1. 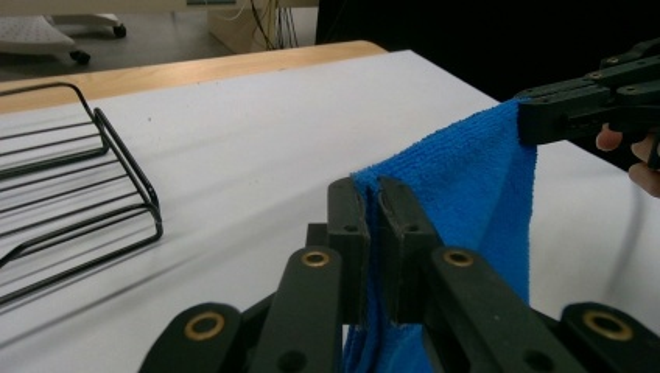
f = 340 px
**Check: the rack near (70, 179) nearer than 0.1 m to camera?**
no

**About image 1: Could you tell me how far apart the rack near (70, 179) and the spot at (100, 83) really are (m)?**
0.185 m

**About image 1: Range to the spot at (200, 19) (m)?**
2.058 m

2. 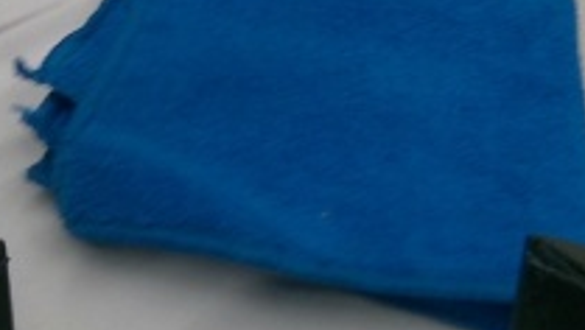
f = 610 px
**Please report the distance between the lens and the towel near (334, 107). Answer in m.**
0.186 m

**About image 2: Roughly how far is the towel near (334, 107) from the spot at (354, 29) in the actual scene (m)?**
0.038 m

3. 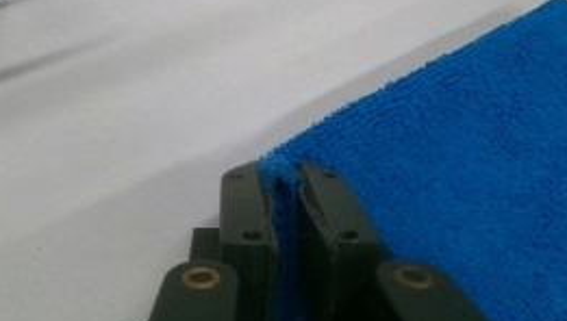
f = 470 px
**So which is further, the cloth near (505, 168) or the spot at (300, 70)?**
the spot at (300, 70)

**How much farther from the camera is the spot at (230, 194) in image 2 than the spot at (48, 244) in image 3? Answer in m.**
0.055 m

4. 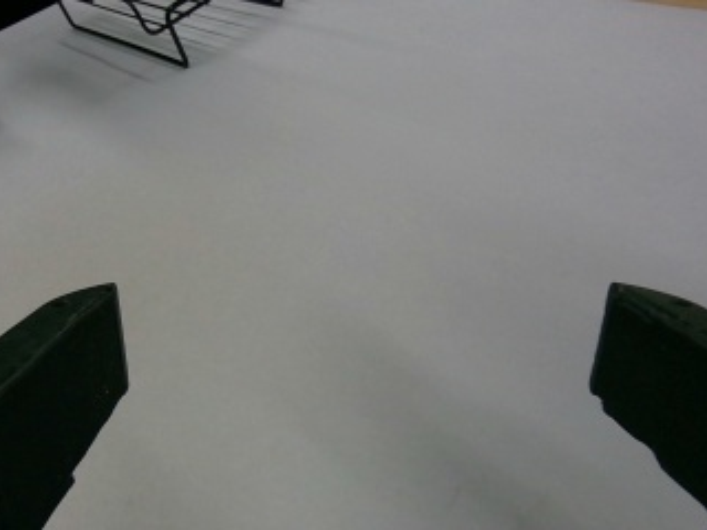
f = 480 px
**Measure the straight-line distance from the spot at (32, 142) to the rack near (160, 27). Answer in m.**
0.168 m

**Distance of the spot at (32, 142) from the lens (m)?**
0.319 m

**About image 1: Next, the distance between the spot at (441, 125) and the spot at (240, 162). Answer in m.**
0.267 m

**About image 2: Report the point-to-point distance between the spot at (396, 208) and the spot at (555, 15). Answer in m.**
0.110 m

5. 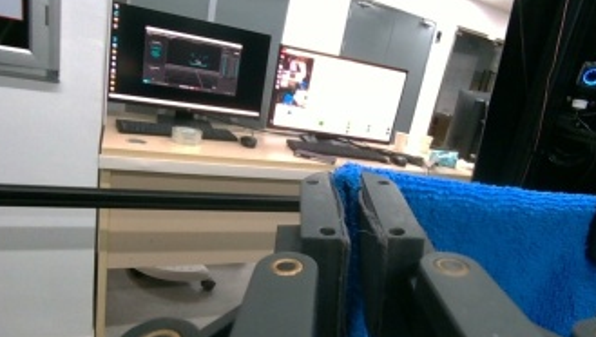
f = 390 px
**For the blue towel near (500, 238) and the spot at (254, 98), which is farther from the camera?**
the spot at (254, 98)

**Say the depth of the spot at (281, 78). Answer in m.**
1.703 m

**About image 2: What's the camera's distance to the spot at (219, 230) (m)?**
0.148 m

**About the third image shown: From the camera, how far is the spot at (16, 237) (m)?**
0.097 m

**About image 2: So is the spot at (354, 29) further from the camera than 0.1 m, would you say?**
yes

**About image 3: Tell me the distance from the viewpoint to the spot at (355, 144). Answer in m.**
0.108 m

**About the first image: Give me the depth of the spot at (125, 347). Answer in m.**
0.182 m

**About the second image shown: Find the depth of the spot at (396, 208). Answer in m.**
0.164 m

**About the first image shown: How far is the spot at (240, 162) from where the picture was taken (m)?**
0.309 m

